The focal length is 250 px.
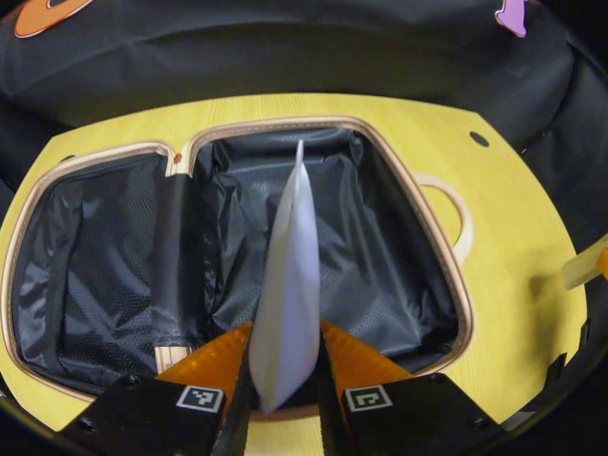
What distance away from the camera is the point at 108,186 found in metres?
0.219

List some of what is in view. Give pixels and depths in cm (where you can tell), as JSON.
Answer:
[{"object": "open suitcase", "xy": [104, 265], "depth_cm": 17.5}, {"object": "white tube", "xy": [288, 288]}]

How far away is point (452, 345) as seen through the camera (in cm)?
15.6

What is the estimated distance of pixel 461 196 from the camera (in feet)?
1.094

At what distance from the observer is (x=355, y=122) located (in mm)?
279

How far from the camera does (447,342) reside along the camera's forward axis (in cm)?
16.5

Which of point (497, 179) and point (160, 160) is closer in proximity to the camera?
point (160, 160)

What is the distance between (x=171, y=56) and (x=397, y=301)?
51.8 centimetres

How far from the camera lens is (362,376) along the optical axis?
0.263 ft

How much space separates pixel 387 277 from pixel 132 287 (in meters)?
0.237

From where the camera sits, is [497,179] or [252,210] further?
[497,179]

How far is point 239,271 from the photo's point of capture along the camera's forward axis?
222 mm

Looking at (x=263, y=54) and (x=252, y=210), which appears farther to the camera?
(x=263, y=54)

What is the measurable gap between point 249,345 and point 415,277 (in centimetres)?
17.0

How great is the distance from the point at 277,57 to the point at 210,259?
39.1 centimetres

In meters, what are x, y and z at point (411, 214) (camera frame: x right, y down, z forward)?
(0.102, -0.014, 0.222)

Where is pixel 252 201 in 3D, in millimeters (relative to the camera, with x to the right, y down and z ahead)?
(-56, -33, 268)

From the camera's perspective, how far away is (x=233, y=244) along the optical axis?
23.8 centimetres
